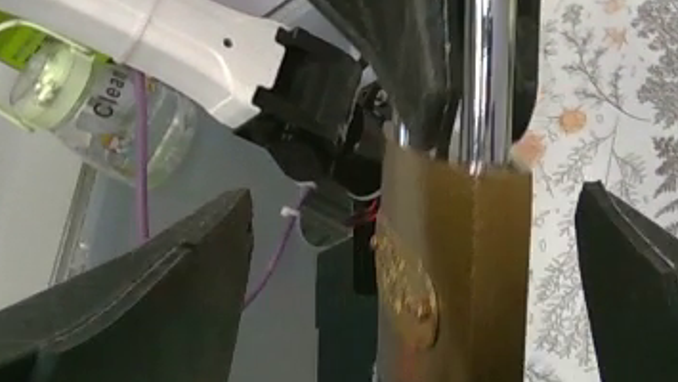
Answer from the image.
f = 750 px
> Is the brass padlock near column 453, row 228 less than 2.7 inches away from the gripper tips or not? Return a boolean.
true
